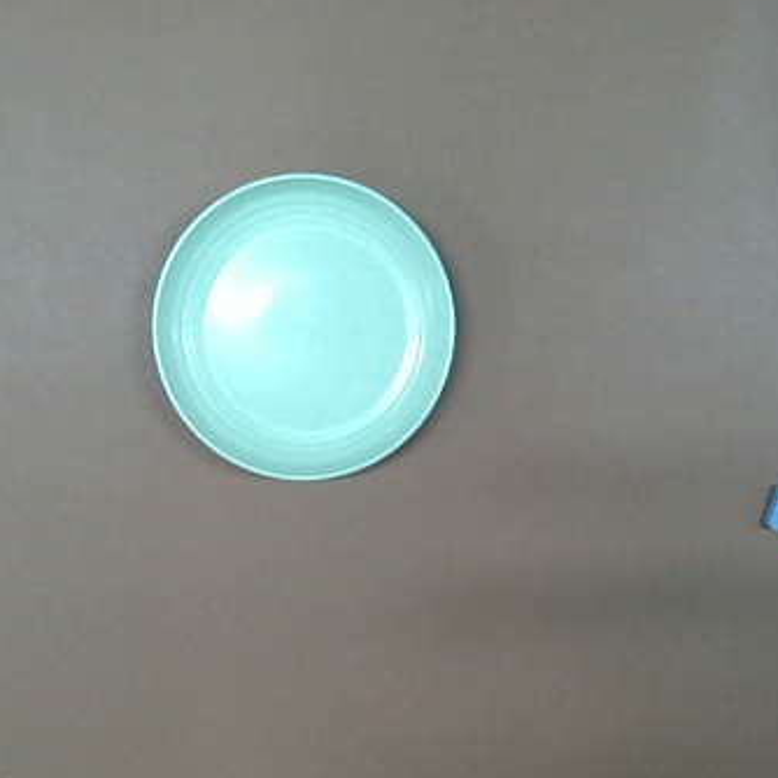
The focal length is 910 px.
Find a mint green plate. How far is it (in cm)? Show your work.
Position in the image: (306, 327)
Opposite edges: (305, 175), (305, 478)
Size in the image = 478 − 175 = 303 px
Real size ≈ 19.9 cm
Distance from the camera = focal length × real size ÷ size in the image = 910 × 19.9 ÷ 303 = 59.8 cm
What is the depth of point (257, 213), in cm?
59.5
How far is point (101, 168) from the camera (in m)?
0.605
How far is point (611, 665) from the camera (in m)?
0.657
